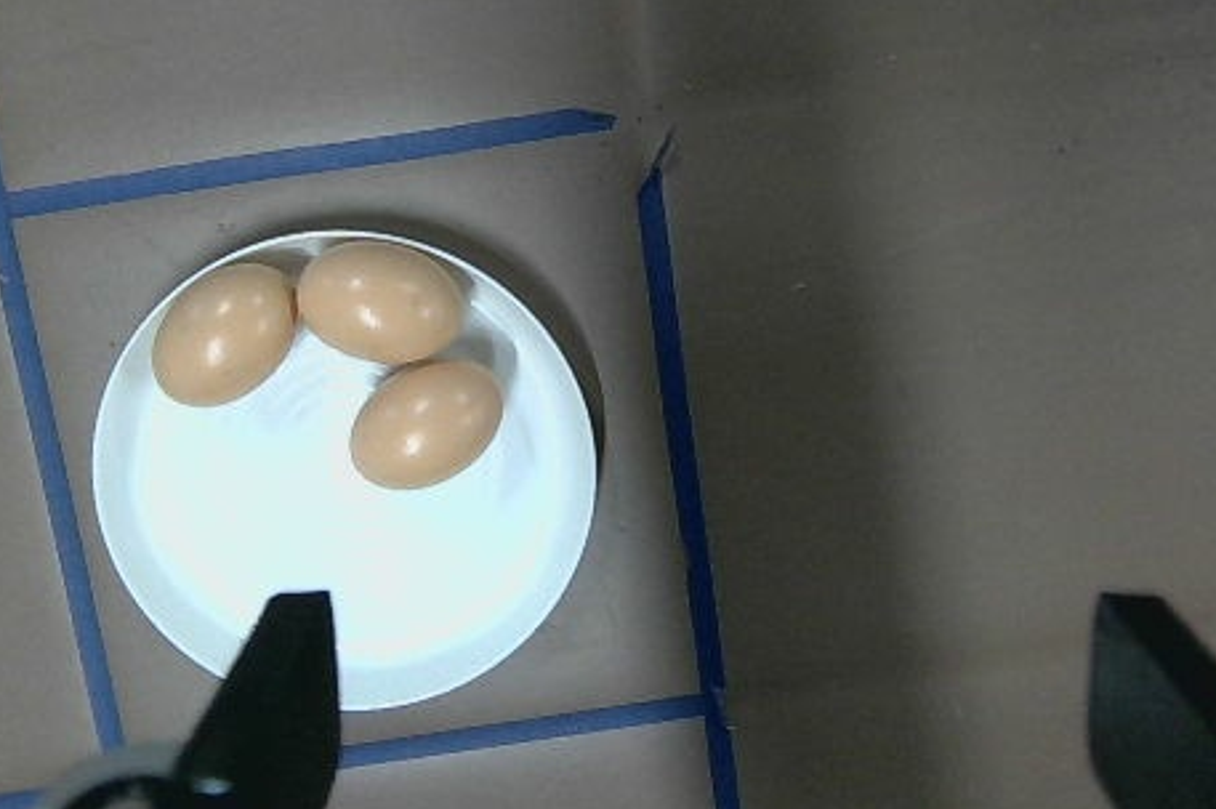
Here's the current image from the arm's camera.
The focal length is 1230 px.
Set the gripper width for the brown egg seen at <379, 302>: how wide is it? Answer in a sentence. A grasp on the brown egg seen at <379, 302> requires a jaw opening of about 4.1 centimetres.
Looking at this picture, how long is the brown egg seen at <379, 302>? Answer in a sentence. The estimated length of the brown egg seen at <379, 302> is 5.7 centimetres.
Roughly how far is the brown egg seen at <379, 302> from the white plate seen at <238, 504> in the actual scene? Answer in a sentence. The direct distance between the brown egg seen at <379, 302> and the white plate seen at <238, 504> works out to 10.9 centimetres.
